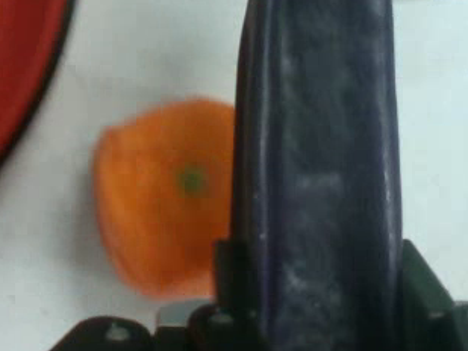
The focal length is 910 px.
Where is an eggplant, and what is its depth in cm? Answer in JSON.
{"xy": [317, 136], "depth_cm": 17.6}
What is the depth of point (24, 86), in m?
0.275
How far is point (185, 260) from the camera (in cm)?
25.0
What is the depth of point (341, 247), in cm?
17.0
